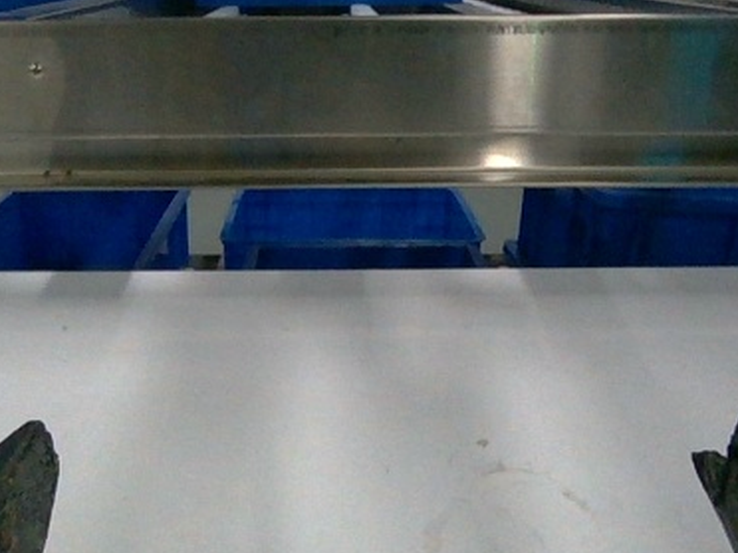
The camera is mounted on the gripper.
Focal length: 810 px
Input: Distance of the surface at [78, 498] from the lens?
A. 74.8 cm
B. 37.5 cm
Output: B
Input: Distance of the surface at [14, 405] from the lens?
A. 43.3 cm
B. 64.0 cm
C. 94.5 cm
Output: A
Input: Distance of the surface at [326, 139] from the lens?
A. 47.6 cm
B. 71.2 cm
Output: A
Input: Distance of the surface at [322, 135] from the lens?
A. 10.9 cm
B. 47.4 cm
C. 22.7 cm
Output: B
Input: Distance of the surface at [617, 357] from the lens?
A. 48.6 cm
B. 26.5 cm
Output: A
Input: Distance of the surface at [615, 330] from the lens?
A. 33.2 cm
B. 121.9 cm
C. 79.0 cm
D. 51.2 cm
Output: D
